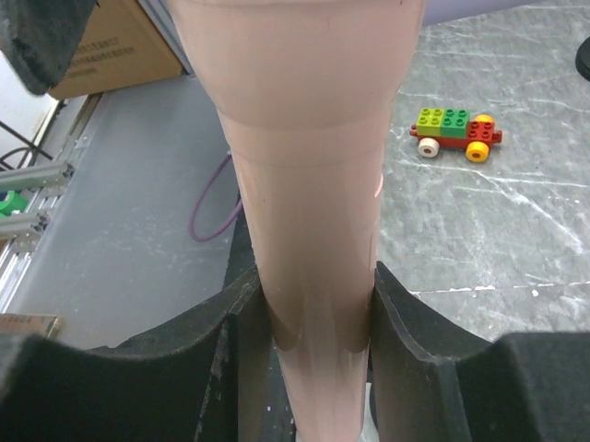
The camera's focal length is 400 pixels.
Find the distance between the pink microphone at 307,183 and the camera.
3.1 inches
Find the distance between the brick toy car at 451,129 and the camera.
19.5 inches
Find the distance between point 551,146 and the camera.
18.8 inches
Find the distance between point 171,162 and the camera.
28.4 inches
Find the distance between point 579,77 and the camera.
20.4 inches
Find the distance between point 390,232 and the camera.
19.6 inches
